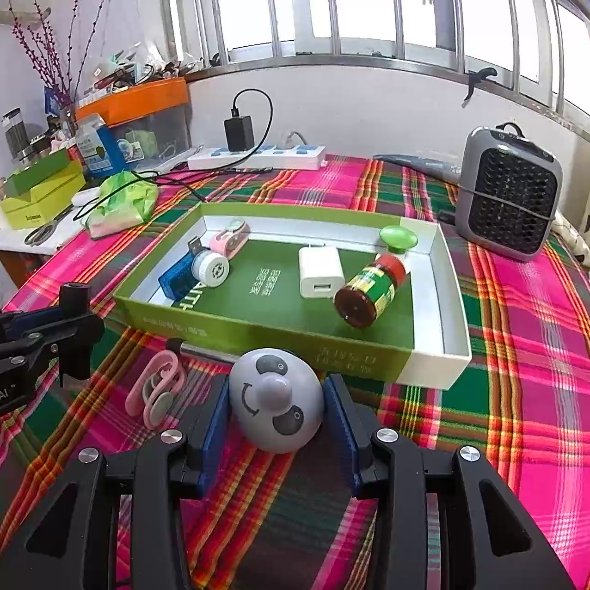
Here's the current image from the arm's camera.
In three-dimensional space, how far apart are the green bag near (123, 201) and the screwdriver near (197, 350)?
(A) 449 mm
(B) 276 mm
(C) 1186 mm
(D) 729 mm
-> B
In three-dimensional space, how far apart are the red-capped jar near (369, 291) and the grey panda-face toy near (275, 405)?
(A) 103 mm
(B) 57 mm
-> A
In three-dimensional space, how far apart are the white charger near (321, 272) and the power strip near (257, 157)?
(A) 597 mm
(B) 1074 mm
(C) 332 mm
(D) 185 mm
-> C
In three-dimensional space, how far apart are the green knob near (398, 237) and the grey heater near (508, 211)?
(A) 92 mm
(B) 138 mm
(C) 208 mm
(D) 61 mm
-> B
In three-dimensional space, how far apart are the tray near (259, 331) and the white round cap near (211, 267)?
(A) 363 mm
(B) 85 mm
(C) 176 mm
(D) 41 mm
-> B
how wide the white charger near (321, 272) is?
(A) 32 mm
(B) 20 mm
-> A
